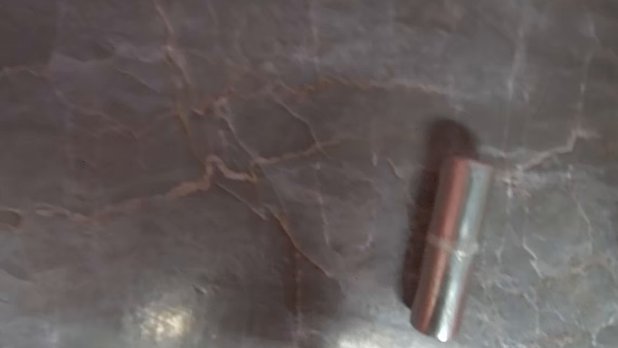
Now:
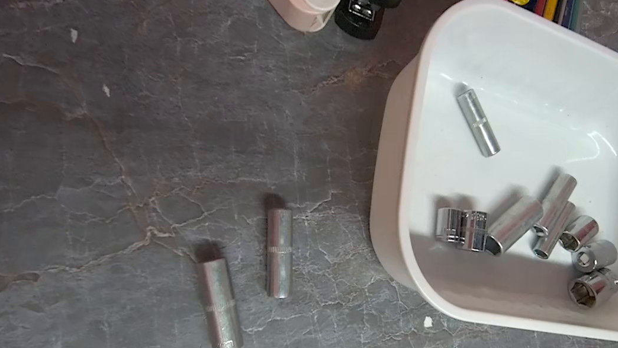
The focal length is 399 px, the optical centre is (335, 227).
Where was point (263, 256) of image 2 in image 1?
[415, 245]
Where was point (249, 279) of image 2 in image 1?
[381, 282]
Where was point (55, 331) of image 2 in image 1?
[49, 315]
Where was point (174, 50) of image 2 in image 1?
out of view
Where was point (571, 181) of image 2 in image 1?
out of view
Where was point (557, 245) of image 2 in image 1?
out of view
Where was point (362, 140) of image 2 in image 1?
out of view
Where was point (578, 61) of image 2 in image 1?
out of view
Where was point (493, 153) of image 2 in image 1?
out of view
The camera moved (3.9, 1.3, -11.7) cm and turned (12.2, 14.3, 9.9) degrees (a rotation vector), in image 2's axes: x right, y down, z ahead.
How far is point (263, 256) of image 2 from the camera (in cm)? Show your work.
Same point in image 1: (415, 245)
Lens distortion: small
Corrected for the turn = (415, 245) rotated by (-12.2, -14.3, -9.9) degrees = (325, 325)
Disparity in y = 325 − 256 = 69 px
Pixels from centre = 325 − 227 = 98 px
Depth = (focal length × move down − pixels from centre × move ahead) ÷ disparity = (399 × 1.3 − 98 × (-11.7)) ÷ 69 = (518.7 − (-1146.6)) ÷ 69 = 1665.3 ÷ 69 = 24.1 cm
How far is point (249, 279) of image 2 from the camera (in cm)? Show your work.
Same point in image 1: (381, 282)
Lens distortion: small
Corrected for the turn = (381, 282) rotated by (-12.2, -14.3, -9.9) degrees = (298, 372)
Disparity in y = 372 − 279 = 93 px
Pixels from centre = 372 − 227 = 145 px
Depth = (focal length × move down − pixels from centre × move ahead) ÷ disparity = (399 × 1.3 − 145 × (-11.7)) ÷ 93 = (518.7 − (-1696.5)) ÷ 93 = 2215.2 ÷ 93 = 23.8 cm
